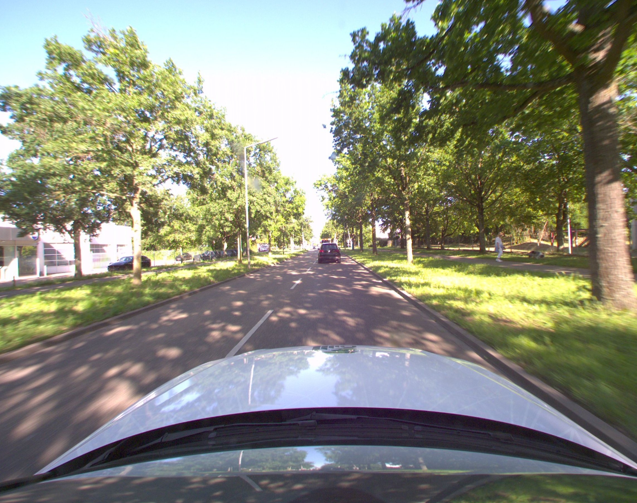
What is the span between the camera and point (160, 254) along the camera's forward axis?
64.5 m

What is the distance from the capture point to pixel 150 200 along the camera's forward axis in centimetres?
1218

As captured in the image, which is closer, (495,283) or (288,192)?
(495,283)

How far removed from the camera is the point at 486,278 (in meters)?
9.47

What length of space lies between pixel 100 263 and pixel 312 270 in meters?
41.7

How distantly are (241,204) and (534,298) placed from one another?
17645mm

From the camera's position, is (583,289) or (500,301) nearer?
(583,289)

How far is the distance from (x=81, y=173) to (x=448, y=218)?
127 feet

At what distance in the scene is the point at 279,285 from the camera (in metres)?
10.4

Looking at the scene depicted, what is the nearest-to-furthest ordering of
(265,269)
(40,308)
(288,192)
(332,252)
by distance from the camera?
(40,308), (265,269), (332,252), (288,192)

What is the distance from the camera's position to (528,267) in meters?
11.5

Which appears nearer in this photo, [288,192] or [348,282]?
[348,282]

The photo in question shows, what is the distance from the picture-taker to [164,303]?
8313 millimetres

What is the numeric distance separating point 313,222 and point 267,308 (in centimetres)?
5089

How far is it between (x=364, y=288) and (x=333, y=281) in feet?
7.72

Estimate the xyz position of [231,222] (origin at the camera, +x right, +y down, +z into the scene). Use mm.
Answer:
(-7213, -2379, 22868)

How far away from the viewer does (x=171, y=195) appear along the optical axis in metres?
14.5

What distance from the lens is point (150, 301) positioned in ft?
26.0

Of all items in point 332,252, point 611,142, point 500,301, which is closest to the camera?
point 611,142

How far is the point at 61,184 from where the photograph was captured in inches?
581

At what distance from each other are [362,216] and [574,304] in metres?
37.3

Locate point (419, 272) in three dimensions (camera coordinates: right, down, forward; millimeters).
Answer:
(4217, 885, 11160)

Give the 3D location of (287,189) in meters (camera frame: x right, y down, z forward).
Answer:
(-3.67, -7.36, 32.28)
